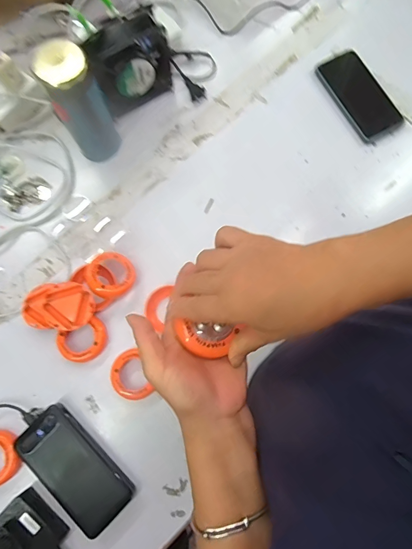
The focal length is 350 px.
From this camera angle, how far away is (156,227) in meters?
0.536

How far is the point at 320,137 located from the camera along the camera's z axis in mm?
554

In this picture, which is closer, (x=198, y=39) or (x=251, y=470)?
(x=251, y=470)

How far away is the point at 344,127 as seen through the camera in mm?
558

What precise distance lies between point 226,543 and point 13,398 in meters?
0.350

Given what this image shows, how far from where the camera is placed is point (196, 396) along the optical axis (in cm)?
28.2

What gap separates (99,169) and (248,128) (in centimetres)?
24.5

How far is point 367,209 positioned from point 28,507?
2.003ft

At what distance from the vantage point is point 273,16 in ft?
1.996

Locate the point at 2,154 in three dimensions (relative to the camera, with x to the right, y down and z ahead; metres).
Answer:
(-0.321, -0.189, 0.552)

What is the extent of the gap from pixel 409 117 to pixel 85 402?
661mm

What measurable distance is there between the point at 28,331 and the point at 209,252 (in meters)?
0.340

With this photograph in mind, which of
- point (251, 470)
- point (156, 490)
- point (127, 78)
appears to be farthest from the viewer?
point (127, 78)

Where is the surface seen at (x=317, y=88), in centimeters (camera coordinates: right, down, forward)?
(18.1, -30.3, 57.2)

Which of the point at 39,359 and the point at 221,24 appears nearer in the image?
the point at 39,359

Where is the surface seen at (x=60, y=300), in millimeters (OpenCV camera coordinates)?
(-197, 36, 475)

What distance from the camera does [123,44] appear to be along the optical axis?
0.473m

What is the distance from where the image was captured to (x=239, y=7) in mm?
609

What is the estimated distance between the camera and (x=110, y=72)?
0.489 metres

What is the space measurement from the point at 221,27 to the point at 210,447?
2.140 feet

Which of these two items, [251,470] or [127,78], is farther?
[127,78]

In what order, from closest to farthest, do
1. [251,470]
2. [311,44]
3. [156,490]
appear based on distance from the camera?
1. [251,470]
2. [156,490]
3. [311,44]

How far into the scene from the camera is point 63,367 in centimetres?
49.2
